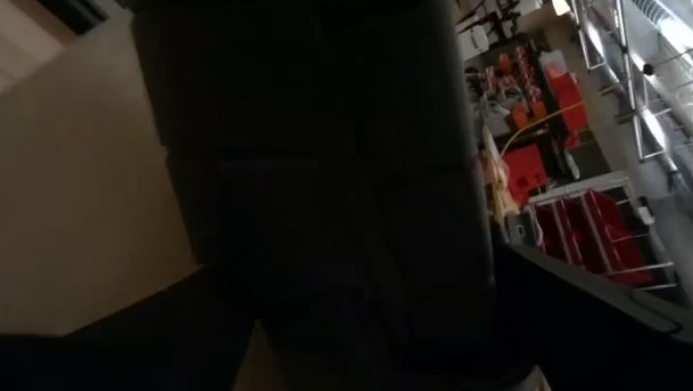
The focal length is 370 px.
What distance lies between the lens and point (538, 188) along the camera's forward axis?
2.747 m

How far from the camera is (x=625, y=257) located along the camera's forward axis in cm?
342.2

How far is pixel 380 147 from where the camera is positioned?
80 mm

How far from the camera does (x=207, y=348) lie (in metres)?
0.073

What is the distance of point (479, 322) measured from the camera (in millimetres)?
89

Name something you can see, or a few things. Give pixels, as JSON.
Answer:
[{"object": "shelf board", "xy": [74, 196]}]

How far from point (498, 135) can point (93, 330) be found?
2971 mm

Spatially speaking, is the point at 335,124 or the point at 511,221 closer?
the point at 335,124

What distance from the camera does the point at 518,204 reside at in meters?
2.774

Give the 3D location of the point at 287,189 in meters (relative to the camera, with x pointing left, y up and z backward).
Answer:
(0.012, 0.001, -0.078)

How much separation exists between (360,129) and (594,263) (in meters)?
4.268

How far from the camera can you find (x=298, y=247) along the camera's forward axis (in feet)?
0.263

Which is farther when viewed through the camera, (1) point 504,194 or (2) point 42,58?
(1) point 504,194

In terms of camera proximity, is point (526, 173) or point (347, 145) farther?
point (526, 173)

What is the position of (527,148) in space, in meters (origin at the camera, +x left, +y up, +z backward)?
(-1.369, 0.353, -2.766)

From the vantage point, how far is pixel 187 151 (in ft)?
0.251

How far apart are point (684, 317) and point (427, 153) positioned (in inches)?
2.09

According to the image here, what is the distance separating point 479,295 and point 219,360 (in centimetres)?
6.1
